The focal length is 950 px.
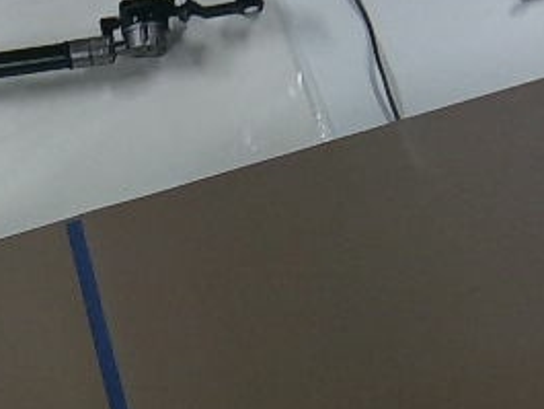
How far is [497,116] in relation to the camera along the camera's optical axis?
0.599 meters

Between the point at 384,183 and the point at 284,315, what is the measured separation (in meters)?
0.102

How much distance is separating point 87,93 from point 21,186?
0.300 ft

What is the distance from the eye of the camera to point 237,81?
74.6 cm

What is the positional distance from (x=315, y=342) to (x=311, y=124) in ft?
0.753

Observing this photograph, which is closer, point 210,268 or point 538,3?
point 210,268

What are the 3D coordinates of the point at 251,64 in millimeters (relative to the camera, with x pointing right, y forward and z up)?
(-17, 753, 107)

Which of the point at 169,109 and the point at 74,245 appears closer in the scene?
the point at 74,245

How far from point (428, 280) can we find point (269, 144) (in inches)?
8.16

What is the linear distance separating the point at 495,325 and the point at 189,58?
33.9cm

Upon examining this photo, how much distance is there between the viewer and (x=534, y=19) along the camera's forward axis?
2.483 ft

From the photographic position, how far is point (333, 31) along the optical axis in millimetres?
765

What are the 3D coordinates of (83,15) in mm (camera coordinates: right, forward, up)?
(-154, 781, 153)

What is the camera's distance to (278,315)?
54.8 centimetres

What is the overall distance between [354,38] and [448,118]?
0.599 ft

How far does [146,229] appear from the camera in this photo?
576 mm

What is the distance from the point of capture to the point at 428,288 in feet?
1.812

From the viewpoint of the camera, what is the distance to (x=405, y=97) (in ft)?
2.405

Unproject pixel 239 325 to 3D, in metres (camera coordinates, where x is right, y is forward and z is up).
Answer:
(-0.019, 0.546, -0.070)

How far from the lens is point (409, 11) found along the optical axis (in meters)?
0.769
